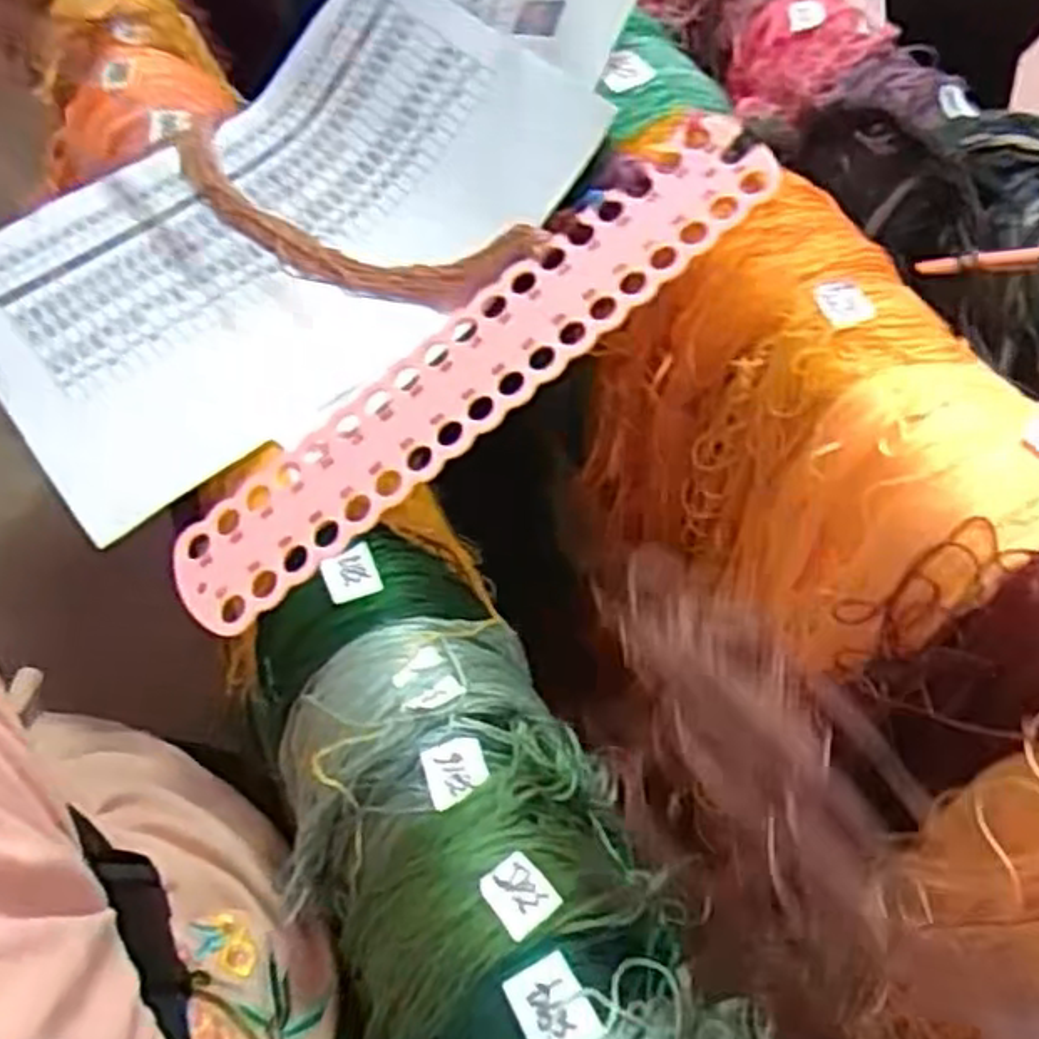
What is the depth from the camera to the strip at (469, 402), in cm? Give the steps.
Opposite edges: (182, 603), (744, 134)
True size across the view: about 30.3 cm
Size in the image = sqrt((744 - 182)^2 + (603 - 134)^2) = 732 px
Focal length: about 1000 px
Depth = focal length * true size / size in the image = 1000 * 30.3 / 732 = 41.4 cm
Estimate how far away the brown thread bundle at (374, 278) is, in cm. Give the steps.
Opposite edges: (174, 140), (539, 252)
True size across the view: about 18.8 cm
Size in the image = sqrt((539 - 174)^2 + (252 - 140)^2) = 382 px
Depth = focal length * true size / size in the image = 1000 * 18.8 / 382 = 49.2 cm
